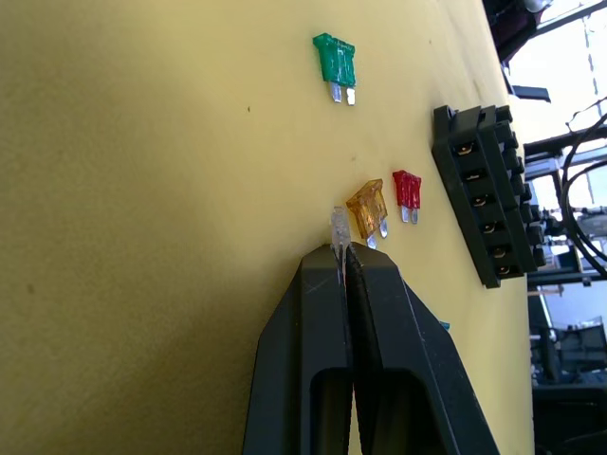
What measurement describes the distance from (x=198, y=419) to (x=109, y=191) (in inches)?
1.70

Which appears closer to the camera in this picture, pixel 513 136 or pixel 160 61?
pixel 160 61

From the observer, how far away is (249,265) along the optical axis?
82 millimetres

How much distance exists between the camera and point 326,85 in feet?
0.405

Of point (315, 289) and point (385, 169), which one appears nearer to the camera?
point (315, 289)

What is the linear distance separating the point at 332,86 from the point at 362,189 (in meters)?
0.035

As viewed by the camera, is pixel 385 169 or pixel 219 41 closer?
pixel 219 41

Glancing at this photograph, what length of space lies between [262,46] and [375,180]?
56mm

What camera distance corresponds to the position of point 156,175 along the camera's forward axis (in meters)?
0.069

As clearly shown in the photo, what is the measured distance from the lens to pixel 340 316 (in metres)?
0.067

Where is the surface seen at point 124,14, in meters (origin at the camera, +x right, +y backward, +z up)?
(-0.034, -0.070, 0.040)

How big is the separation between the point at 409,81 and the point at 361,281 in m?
0.146

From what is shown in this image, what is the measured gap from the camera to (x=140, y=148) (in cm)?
6.8

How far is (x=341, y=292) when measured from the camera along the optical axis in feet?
0.241

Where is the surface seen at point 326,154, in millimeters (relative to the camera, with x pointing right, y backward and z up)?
(7, -115, 22)

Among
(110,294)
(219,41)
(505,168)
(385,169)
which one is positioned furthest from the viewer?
(505,168)

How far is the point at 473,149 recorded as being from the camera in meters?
0.183

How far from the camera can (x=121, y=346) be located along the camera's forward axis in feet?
0.198

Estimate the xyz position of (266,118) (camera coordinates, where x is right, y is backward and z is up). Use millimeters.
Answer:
(-9, -96, 28)

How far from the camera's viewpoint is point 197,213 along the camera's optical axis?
75mm

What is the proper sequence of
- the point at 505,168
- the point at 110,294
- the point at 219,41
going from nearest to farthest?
the point at 110,294 → the point at 219,41 → the point at 505,168

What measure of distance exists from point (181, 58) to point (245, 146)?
0.023 metres

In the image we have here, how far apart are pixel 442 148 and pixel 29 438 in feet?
0.606
